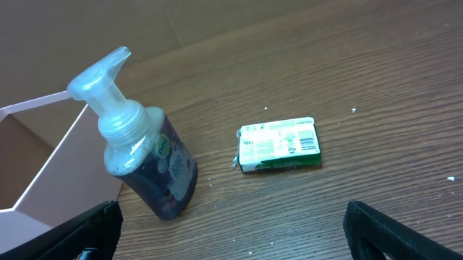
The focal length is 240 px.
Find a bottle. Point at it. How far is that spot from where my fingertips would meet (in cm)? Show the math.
Where the fingertips would meet: at (228, 215), depth ≈ 9.5 cm
Bottle: at (148, 159), depth ≈ 20.7 cm
Forward = object depth - fingertip depth = 20.7 - 9.5 = 11.2 cm
Right of the fingertips ≈ -7.1 cm
Down from the fingertips ≈ -0.8 cm
Total distance = √(forward² + right² + down²) = √(11.2² + (-7.1)² + (-0.8)²) = 13.3 cm
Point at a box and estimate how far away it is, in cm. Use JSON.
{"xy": [45, 196], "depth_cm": 20.5}
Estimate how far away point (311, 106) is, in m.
0.319
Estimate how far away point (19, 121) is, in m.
0.369
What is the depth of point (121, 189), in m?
0.307
